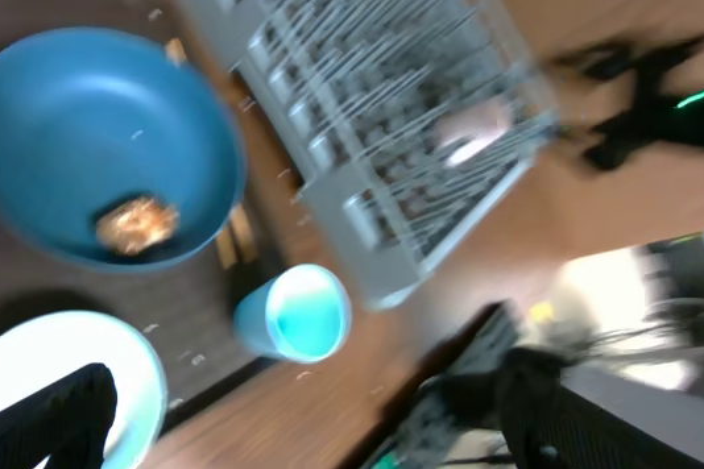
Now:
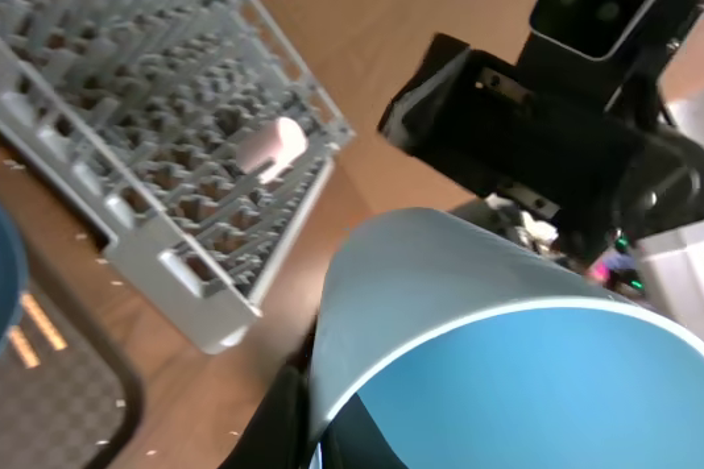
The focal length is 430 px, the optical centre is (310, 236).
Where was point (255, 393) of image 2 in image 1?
[403, 362]
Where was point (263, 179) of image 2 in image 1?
[454, 160]
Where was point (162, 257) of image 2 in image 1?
[348, 204]
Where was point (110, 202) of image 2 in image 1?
[313, 146]
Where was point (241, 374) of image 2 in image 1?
[394, 340]
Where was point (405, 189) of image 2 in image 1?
[614, 205]
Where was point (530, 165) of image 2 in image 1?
out of view
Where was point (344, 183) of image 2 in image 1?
[539, 188]
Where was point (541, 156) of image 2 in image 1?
out of view
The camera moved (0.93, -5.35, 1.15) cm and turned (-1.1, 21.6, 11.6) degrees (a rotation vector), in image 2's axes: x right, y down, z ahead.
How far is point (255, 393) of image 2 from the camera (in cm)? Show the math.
Match in image 1: (403, 362)
Lens distortion: small
Without the rotation = (403, 362) rotated by (1.1, -21.6, -11.6) degrees = (262, 346)
Parallax in y = 346 - 393 = -47 px
Pixels from centre = 346 - 236 = 110 px
Depth = (focal length * move down - pixels from centre * move ahead) / parallax = (430 * (-5.35) - 110 * 1.15) / (-47) = (-2300.5 - 126.5) / (-47) = -2427 / (-47) = 51.6 cm
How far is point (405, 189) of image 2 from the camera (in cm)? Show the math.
Match in image 1: (614, 205)
Lens distortion: small
Without the rotation = (614, 205) rotated by (1.1, -21.6, -11.6) degrees = (405, 166)
Parallax in y = 166 - 189 = -23 px
Pixels from centre = 166 - 236 = -70 px
Depth = (focal length * move down - pixels from centre * move ahead) / parallax = (430 * (-5.35) - (-70) * 1.15) / (-23) = (-2300.5 - (-80.5)) / (-23) = -2220 / (-23) = 96.5 cm
